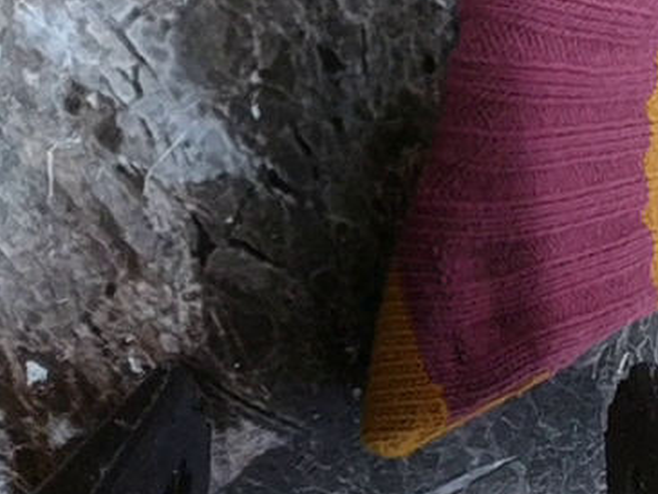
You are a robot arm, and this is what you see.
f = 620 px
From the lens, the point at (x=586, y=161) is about 0.096 meters away.
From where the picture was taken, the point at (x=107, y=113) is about 0.083 meters away.
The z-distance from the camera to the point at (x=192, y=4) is 0.083 meters.
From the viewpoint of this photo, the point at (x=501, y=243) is 0.094 meters away.
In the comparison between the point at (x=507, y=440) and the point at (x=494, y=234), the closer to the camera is the point at (x=494, y=234).
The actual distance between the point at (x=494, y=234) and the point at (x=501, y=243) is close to 0.002 meters.
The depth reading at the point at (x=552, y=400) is 0.130 meters.
